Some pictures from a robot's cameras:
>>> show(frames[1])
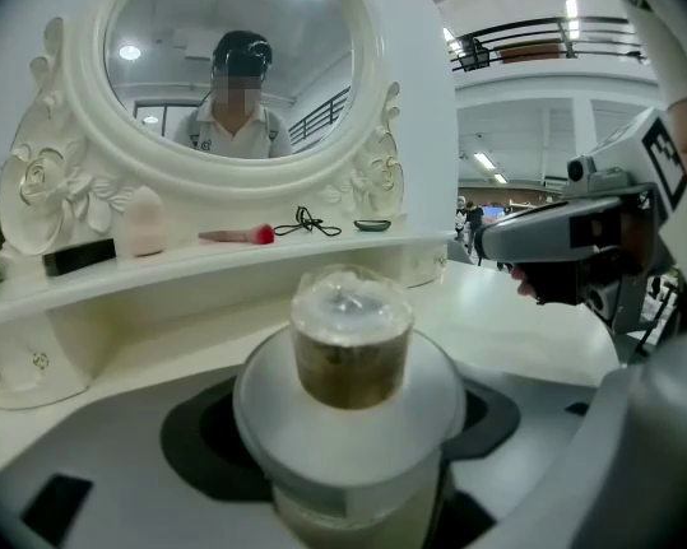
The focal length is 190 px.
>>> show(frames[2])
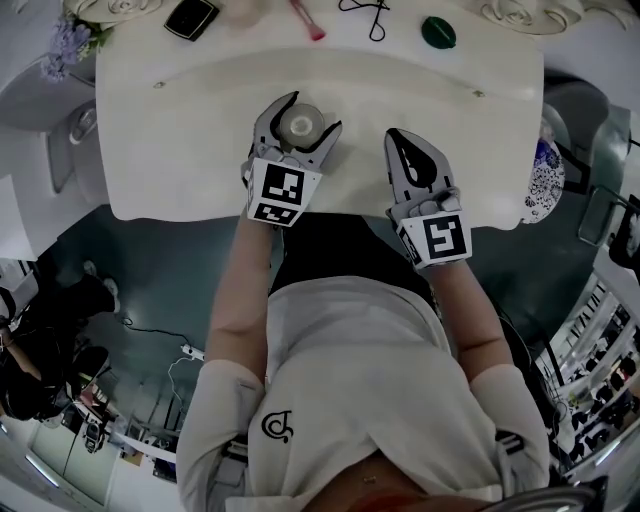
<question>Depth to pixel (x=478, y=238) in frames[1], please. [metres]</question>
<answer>0.121 m</answer>
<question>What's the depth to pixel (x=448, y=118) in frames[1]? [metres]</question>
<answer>0.524 m</answer>
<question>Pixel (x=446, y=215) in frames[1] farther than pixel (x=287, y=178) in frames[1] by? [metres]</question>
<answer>0.444 m</answer>
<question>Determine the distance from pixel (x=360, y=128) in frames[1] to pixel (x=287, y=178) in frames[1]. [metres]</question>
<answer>0.175 m</answer>
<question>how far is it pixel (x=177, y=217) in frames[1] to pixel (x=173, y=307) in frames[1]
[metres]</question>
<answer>0.106 m</answer>
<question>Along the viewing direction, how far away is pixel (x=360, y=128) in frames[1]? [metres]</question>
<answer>0.285 m</answer>
